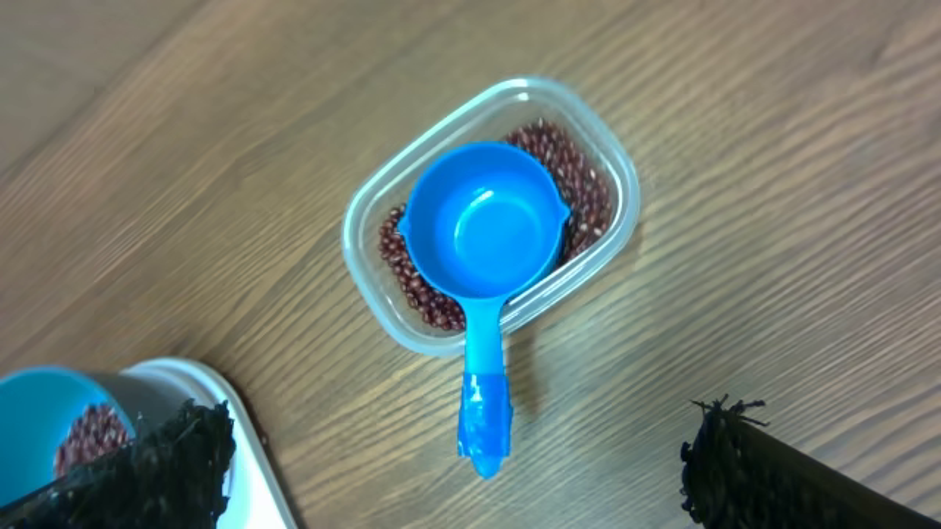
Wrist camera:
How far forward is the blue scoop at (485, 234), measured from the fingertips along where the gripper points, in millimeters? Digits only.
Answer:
213
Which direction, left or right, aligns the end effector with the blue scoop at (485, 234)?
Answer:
right
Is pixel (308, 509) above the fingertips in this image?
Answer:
no
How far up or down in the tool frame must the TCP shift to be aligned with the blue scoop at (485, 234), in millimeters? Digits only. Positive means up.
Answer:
-39
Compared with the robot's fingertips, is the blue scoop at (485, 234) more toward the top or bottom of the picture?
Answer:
top
